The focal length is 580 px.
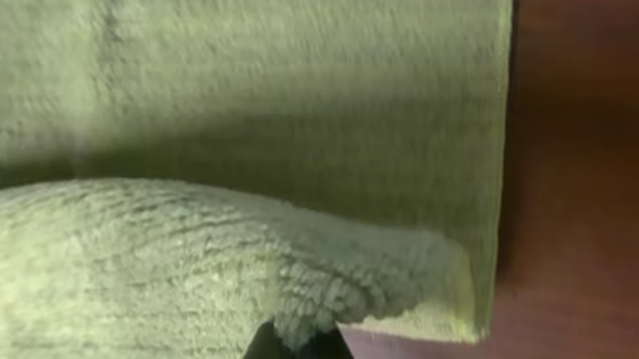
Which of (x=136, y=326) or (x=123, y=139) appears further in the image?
(x=123, y=139)

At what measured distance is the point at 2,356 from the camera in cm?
19.5

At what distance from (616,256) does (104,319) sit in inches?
5.88

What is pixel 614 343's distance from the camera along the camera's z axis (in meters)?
0.163

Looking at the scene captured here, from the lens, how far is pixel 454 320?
0.167 meters

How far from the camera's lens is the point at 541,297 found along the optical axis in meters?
0.169

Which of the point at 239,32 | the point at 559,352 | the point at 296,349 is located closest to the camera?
the point at 296,349

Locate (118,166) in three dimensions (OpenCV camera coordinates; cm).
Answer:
(-7.4, -0.5, 20.9)

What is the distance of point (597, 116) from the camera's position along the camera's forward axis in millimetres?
166

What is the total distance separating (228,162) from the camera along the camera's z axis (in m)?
0.196

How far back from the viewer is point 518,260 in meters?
0.171

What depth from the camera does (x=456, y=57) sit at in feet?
0.578

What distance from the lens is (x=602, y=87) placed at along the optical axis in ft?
0.543

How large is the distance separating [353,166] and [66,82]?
11.7cm

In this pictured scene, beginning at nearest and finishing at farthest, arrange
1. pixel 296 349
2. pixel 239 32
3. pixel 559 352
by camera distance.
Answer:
pixel 296 349 < pixel 559 352 < pixel 239 32

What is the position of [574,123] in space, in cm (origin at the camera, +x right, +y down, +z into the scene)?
(7.2, -1.6, 16.7)

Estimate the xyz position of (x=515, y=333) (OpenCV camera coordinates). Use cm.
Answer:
(5.6, 4.4, 17.1)

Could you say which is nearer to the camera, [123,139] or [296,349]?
[296,349]

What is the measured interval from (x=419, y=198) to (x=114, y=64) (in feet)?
0.396

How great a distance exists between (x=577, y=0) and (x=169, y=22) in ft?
0.435

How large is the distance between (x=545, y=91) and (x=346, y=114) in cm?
5.9

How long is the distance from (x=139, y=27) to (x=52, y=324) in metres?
0.107

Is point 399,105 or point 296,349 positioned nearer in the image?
point 296,349
